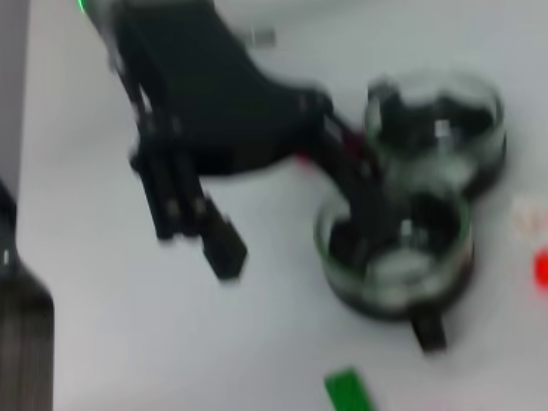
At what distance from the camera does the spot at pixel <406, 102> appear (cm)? about 50.9 cm
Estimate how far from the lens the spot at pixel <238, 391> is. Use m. about 0.441 m
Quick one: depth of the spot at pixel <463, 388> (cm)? about 41.2 cm
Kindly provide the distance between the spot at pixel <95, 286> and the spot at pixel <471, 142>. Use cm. about 22.5 cm
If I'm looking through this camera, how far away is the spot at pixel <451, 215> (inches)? about 17.2 in
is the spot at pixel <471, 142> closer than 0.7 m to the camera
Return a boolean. true
